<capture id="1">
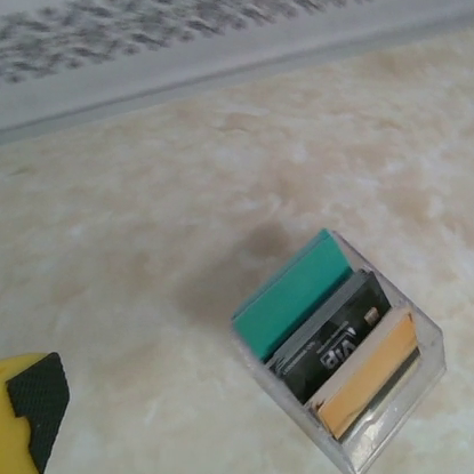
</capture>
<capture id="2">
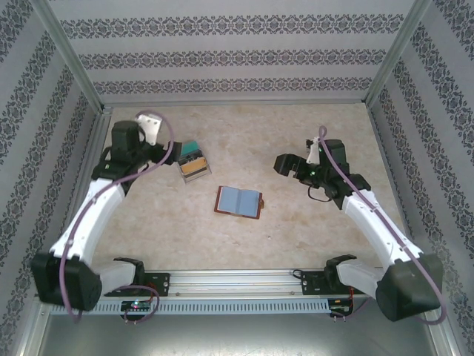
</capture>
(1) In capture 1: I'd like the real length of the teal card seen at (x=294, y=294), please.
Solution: Roughly 0.090 m
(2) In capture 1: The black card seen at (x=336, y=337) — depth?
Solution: Roughly 0.289 m
